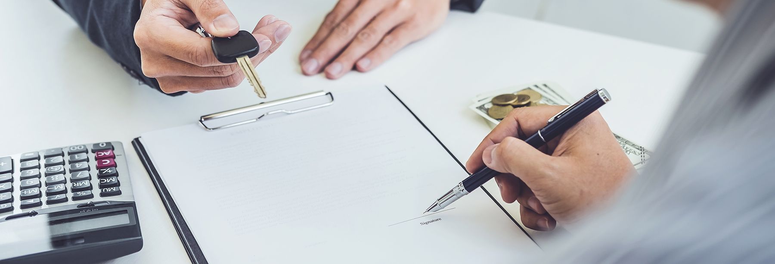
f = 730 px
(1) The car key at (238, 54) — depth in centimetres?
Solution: 45.8 cm
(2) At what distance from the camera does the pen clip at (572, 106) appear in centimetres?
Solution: 44.8 cm
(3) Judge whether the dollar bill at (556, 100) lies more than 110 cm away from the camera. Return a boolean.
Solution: false
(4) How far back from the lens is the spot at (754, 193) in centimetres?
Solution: 23.4 cm
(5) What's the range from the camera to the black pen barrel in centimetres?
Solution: 45.5 cm
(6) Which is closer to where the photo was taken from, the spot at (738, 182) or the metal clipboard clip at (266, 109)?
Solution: the spot at (738, 182)
